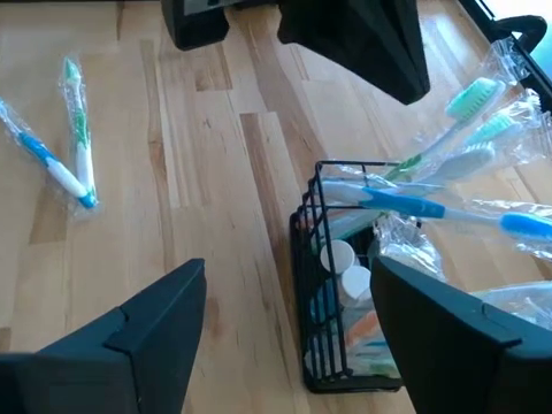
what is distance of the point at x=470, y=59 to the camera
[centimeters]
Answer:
That's 54.2 cm.
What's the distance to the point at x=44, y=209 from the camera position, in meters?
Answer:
Looks like 0.330 m.
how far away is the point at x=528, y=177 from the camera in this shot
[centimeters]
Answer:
That's 44.3 cm.
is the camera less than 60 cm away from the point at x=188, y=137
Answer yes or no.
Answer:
Yes.
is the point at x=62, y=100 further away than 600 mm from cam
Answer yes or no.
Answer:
No.
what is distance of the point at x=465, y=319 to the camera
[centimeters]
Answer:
6.9 cm from the camera.
